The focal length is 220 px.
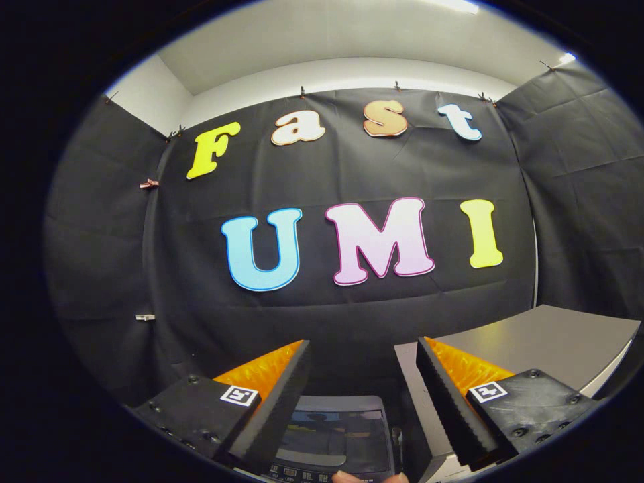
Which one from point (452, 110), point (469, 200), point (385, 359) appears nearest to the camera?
point (385, 359)

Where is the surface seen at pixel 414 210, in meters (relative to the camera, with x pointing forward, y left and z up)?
(0.746, -0.332, 0.135)

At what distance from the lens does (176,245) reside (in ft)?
2.78

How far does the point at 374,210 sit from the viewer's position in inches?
30.28

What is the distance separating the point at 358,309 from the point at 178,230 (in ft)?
2.88

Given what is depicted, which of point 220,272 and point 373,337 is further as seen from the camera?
point 220,272

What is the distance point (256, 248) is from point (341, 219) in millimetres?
336

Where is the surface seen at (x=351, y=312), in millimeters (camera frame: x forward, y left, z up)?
(700, -91, -273)

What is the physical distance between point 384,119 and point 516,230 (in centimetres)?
83.0

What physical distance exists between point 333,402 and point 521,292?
0.88 metres

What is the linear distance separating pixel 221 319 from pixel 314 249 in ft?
1.61

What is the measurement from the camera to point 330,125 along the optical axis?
0.87 metres

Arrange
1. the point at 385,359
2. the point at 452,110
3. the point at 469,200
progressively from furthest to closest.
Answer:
the point at 452,110
the point at 469,200
the point at 385,359

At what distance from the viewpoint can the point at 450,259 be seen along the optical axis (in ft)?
2.27

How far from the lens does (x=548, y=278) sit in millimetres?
565

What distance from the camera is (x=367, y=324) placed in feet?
2.23

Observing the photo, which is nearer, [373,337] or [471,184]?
[373,337]

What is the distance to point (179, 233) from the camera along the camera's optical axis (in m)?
0.86

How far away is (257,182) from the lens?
856 millimetres

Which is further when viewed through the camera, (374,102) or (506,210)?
(374,102)

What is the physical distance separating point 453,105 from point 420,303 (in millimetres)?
1152

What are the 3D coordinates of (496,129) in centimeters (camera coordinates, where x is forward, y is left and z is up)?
(73.7, -86.6, 71.3)

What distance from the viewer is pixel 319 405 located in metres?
0.36
